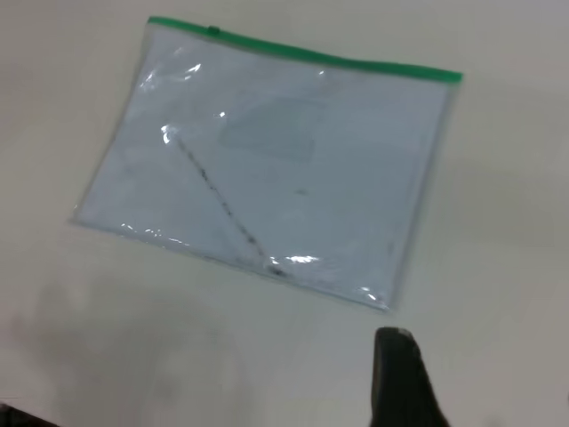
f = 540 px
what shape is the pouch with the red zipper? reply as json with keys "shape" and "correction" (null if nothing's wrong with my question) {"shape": "roughly rectangular", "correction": "the zipper is green, not red"}
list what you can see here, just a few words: clear zip pouch, pale surface, dark gripper fingers
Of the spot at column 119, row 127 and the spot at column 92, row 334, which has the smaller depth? The spot at column 92, row 334
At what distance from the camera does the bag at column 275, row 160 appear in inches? Roughly 19.6 inches
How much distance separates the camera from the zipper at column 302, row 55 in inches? Roughly 21.0 inches
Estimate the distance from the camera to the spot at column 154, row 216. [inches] Roughly 19.7 inches
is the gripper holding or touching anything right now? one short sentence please the gripper doesn't appear to be holding or touching anything.
